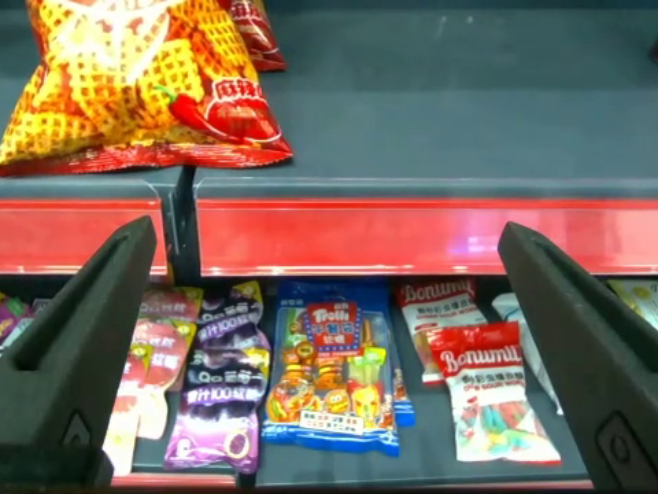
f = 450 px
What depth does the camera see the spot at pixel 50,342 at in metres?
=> about 0.077 m
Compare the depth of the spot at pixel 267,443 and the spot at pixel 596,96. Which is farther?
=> the spot at pixel 267,443
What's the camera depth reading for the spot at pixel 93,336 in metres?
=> about 0.081 m
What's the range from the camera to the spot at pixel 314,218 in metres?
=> about 0.194 m
